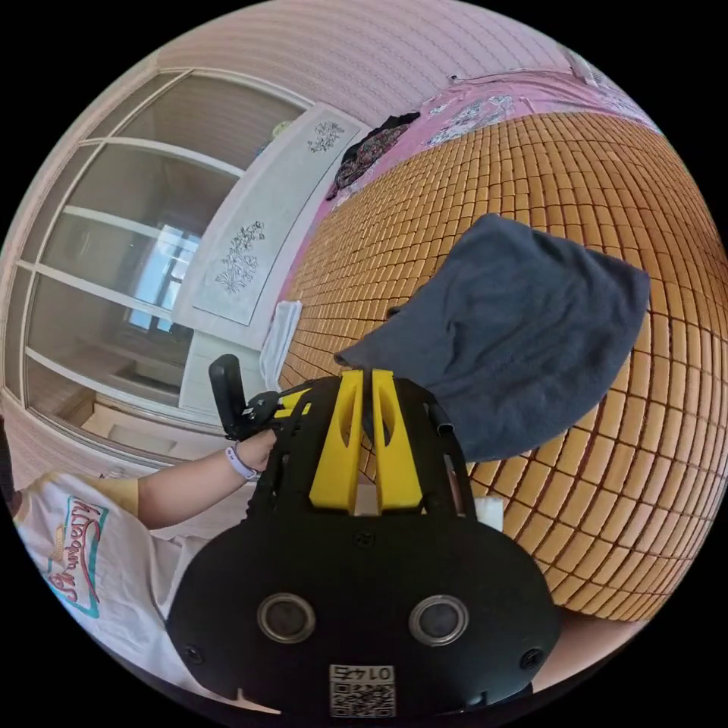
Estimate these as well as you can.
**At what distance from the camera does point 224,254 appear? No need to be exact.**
about 78 cm

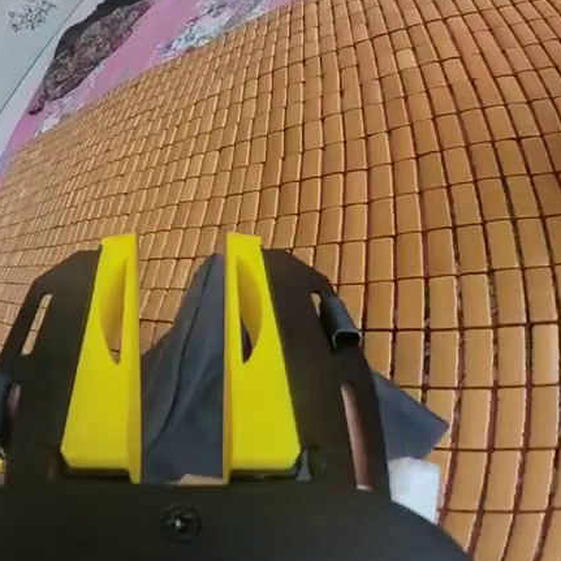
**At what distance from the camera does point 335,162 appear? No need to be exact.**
about 32 cm

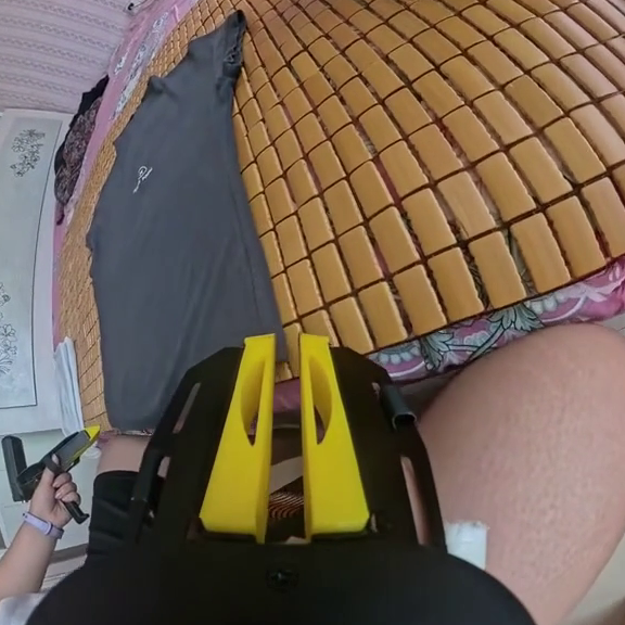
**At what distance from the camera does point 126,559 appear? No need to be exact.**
about 4 cm

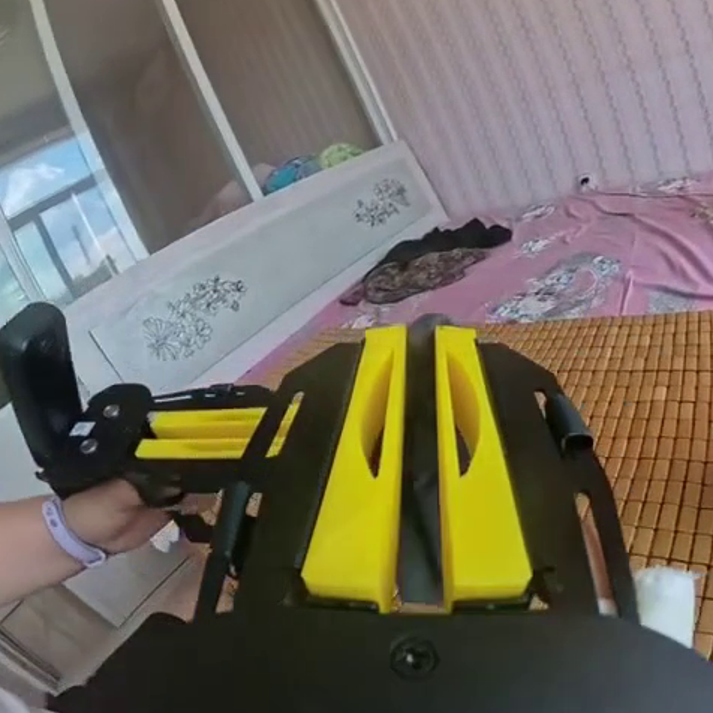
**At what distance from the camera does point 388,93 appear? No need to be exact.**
about 180 cm

